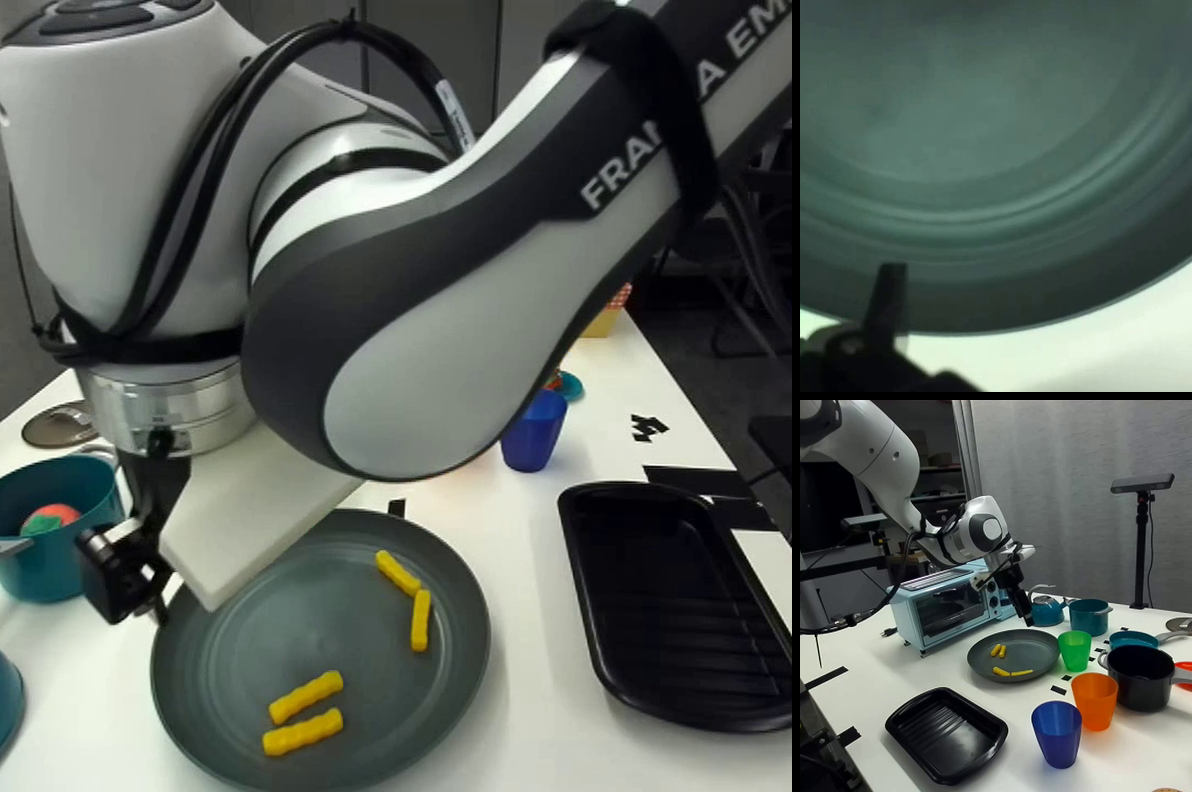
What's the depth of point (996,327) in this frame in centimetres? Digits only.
23.6
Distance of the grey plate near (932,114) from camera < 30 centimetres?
yes
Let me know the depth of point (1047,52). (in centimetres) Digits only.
21.7
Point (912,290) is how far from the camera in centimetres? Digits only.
24.8
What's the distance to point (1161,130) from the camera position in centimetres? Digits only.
22.5
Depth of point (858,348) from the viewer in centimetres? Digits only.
11.2
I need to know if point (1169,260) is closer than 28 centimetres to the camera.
yes
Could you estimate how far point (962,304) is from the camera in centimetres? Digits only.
24.3
